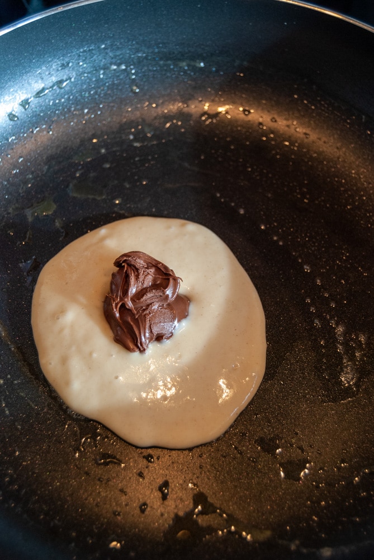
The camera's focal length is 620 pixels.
1. How far from the camera would you say the pale batter blob is?
Roughly 27.2 centimetres.
2. Edge to edge, how wide is the pale batter blob?
Roughly 10.9 centimetres.
3. Can I get the width of the chocolate swirl?
Roughly 3.7 centimetres.
